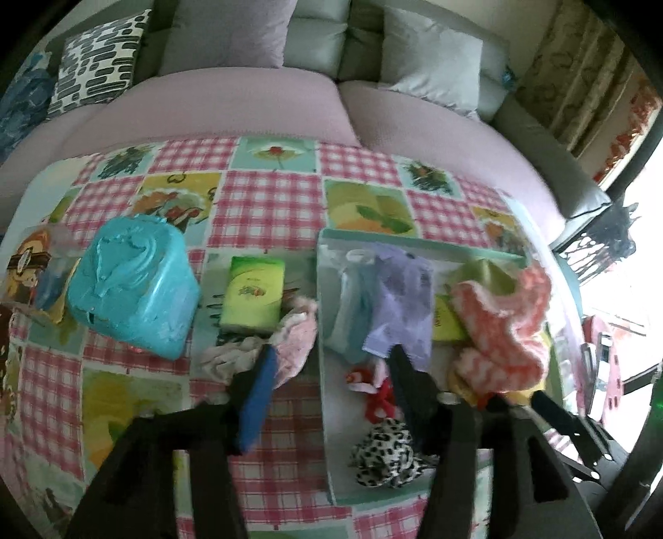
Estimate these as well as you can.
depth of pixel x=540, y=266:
19.5 centimeters
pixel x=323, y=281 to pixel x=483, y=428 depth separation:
14.7 centimeters
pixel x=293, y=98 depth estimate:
44.7 centimeters
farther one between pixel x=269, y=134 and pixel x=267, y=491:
pixel x=269, y=134
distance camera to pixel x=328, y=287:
21.4 centimeters
